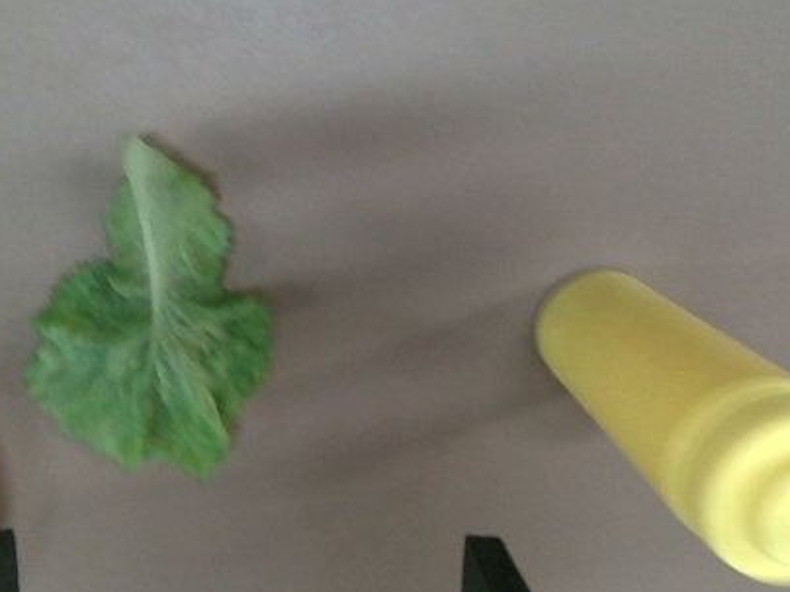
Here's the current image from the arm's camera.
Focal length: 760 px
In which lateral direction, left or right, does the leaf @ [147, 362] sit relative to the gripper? Confirmed: left.
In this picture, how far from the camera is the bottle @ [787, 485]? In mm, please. Estimated at 228 mm.
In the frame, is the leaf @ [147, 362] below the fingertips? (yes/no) No.
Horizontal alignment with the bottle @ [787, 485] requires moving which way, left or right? The bottle @ [787, 485]? right.
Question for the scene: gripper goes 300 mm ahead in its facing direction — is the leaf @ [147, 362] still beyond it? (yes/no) no
